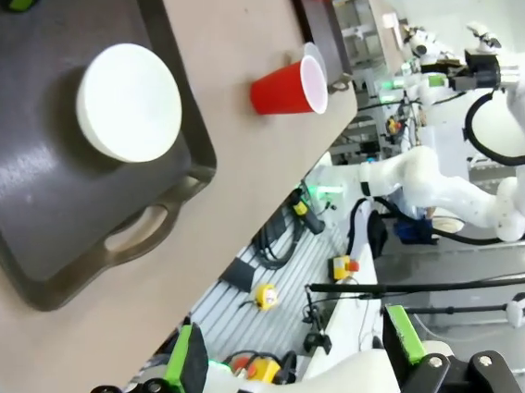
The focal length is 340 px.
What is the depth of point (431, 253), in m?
4.11
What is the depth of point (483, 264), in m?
3.63
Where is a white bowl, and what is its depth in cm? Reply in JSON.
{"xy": [128, 101], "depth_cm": 27.2}
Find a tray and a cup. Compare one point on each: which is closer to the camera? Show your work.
Tray: at (56, 197), depth ≈ 25.4 cm
Cup: at (294, 89), depth ≈ 50.2 cm
Depths: 25.4 < 50.2
Closer to the camera: tray
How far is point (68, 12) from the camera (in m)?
0.26
